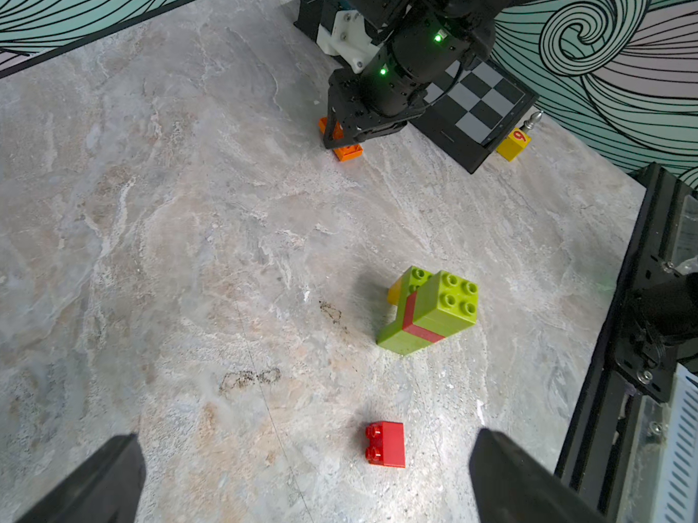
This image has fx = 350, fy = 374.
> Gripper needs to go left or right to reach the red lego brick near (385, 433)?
The red lego brick near (385, 433) is positioned to the gripper's right.
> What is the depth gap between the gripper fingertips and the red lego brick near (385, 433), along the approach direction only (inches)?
The gripper's remaining advance to be level with the red lego brick near (385, 433) is 5in.
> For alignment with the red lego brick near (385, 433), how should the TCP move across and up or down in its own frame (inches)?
The alignment correction needed for the red lego brick near (385, 433) in the gripper's frame is 3in to the right and 7in down.
